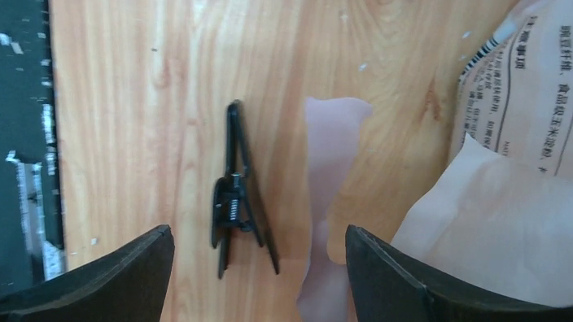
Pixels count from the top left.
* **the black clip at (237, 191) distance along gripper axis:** 30 millimetres
